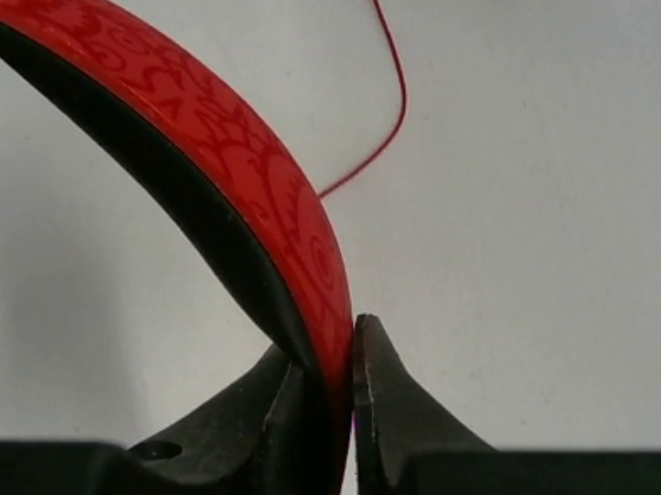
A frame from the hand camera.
[INFO] camera range to the headband near [164, 97]: 10.3 centimetres.
[INFO] camera range to the surface at [355, 102]: 45.9 centimetres.
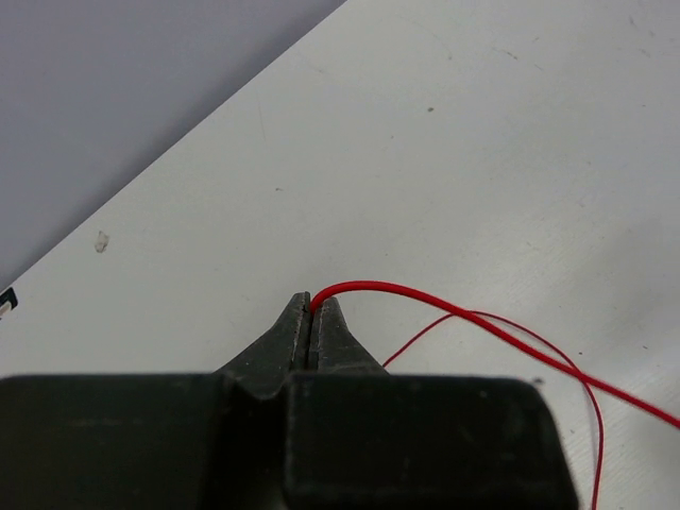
[INFO] camera range to the surface at [279, 157]: 53.4 centimetres.
[INFO] camera range to the surface at [451, 268]: 43.9 centimetres.
